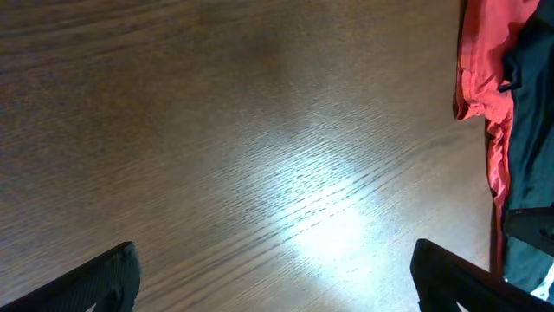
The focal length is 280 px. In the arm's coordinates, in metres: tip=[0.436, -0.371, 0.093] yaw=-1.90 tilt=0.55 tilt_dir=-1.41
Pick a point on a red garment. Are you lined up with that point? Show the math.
Red garment: at (495, 17)
Where the gripper would land: (203, 180)
Offset right in the picture ≈ 0.270 m
Offset up in the picture ≈ 0.127 m
Picture right, in the arm's axes = (cos(yaw), sin(yaw)) = (cos(-1.90), sin(-1.90)) = (-0.323, -0.946)
Picture up, in the arm's axes = (-sin(yaw), cos(yaw)) = (0.946, -0.323)
Move = offset right · picture right + offset up · picture up = 0.270 · (-0.323, -0.946) + 0.127 · (0.946, -0.323) = (0.033, -0.296) m
New position = tip + move = (0.436, -0.371) + (0.033, -0.296) = (0.469, -0.667) m
Length of the move = √(0.033² + (-0.296)²) = 0.298 m
Lined up (within 0.02 m)? 0.298 ≥ 0.02, so no
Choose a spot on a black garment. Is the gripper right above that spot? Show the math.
Black garment: at (530, 59)
Where the gripper would land: (203, 180)
Offset right in the picture ≈ 0.310 m
Offset up in the picture ≈ 0.091 m
Picture right, in the arm's axes = (cos(yaw), sin(yaw)) = (cos(-1.90), sin(-1.90)) = (-0.323, -0.946)
Picture up, in the arm's axes = (-sin(yaw), cos(yaw)) = (0.946, -0.323)
Move = offset right · picture right + offset up · picture up = 0.310 · (-0.323, -0.946) + 0.091 · (0.946, -0.323) = (-0.014, -0.323) m
New position = tip + move = (0.436, -0.371) + (-0.014, -0.323) = (0.422, -0.694) m
Length of the move = √((-0.014)² + (-0.323)²) = 0.323 m
Lined up (within 0.02 m)? 0.323 ≥ 0.02, so no
